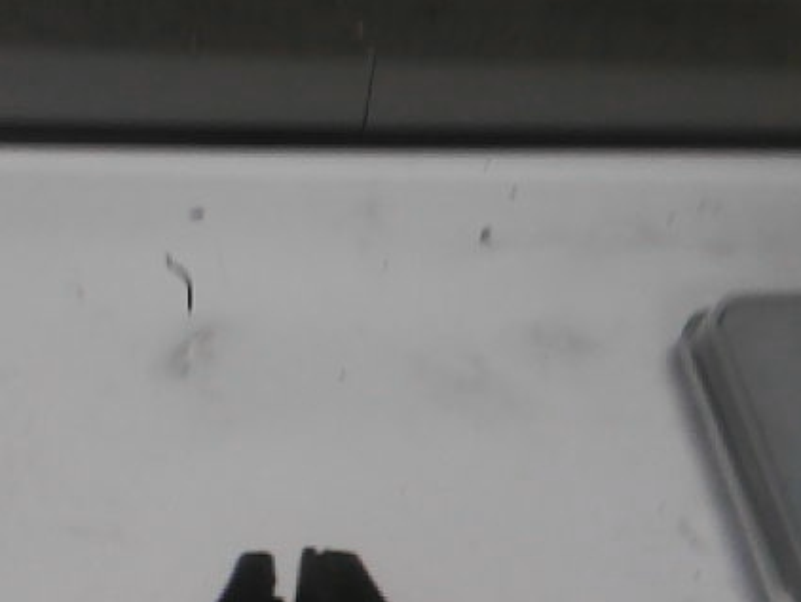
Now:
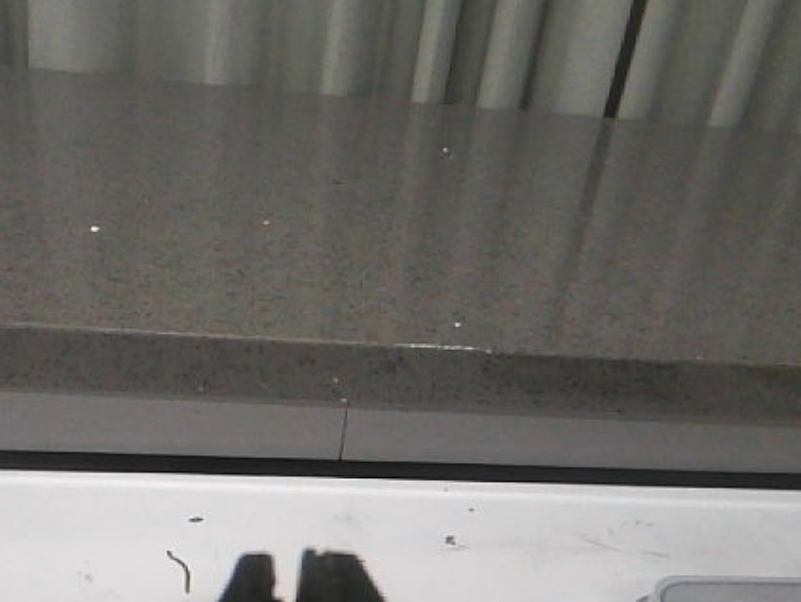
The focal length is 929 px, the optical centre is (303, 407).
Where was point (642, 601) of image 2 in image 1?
[696, 318]
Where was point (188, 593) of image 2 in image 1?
[191, 311]
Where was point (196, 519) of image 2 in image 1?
[196, 212]
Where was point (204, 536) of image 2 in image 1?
[205, 237]
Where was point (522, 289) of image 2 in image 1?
out of view
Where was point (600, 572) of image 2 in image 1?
[653, 272]
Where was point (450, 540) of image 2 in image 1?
[486, 235]
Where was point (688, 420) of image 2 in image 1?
[789, 78]
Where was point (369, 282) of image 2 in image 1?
out of view
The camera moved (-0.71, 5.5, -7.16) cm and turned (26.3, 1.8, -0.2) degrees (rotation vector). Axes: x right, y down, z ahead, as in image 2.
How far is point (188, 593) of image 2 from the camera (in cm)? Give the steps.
Same point in image 1: (191, 311)
Lens distortion: small
Corrected for the turn = (191, 311) rotated by (-26.3, -1.8, 0.2) degrees = (153, 753)
Disparity in y = 753 - 593 = 160 px
Pixels from centre = 753 - 407 = 346 px
Depth = (focal length * move down - pixels from centre * move ahead) / disparity = (929 * 5.5 - 346 * (-7.16)) / 160 = (5109.5 - (-2477.36)) / 160 = 7586.86 / 160 = 47.4 cm
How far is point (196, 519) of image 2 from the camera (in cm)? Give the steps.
Same point in image 1: (196, 212)
Lens distortion: small
Corrected for the turn = (196, 212) rotated by (-26.3, -1.8, 0.2) degrees = (164, 646)
Disparity in y = 646 - 519 = 127 px
Pixels from centre = 646 - 407 = 239 px
Depth = (focal length * move down - pixels from centre * move ahead) / disparity = (929 * 5.5 - 239 * (-7.16)) / 127 = (5109.5 - (-1711.24)) / 127 = 6820.74 / 127 = 53.7 cm
